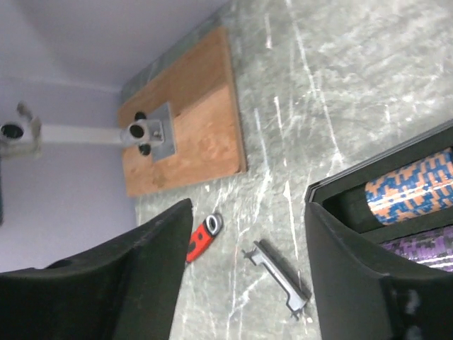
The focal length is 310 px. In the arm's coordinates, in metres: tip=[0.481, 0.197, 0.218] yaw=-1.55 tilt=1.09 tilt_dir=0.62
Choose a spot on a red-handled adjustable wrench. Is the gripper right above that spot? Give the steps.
Red-handled adjustable wrench: pixel (210, 227)
Where the gripper would land: (379, 186)
Gap right in the image: about -0.315 m
Gap up in the image: about -0.094 m
Image right, in the arm's axes = (cos(yaw), sin(yaw)) = (cos(-1.55), sin(-1.55)) = (0.021, -1.000)
Image up, in the arm's axes = (-sin(yaw), cos(yaw)) = (1.000, 0.021)
Move = gap right * image right + gap up * image up = -0.315 * (0.021, -1.000) + (-0.094) * (1.000, 0.021) = (-0.101, 0.313) m
Goal = tip + move = (0.481, 0.197) + (-0.101, 0.313) = (0.380, 0.510) m
Distance to move = sqrt((-0.101)^2 + 0.313^2) = 0.329 m
Lined up (within 0.02 m)? 0.329 >= 0.02, so no
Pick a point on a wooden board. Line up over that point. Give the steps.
Wooden board: pixel (194, 84)
Where the gripper would land: (379, 186)
Gap right in the image: about -0.338 m
Gap up in the image: about 0.141 m
Image right, in the arm's axes = (cos(yaw), sin(yaw)) = (cos(-1.55), sin(-1.55)) = (0.021, -1.000)
Image up, in the arm's axes = (-sin(yaw), cos(yaw)) = (1.000, 0.021)
Move = gap right * image right + gap up * image up = -0.338 * (0.021, -1.000) + 0.141 * (1.000, 0.021) = (0.134, 0.341) m
Goal = tip + move = (0.481, 0.197) + (0.134, 0.341) = (0.615, 0.538) m
Distance to move = sqrt(0.134^2 + 0.341^2) = 0.366 m
Lined up before moving (within 0.02 m)? 0.366 >= 0.02, so no
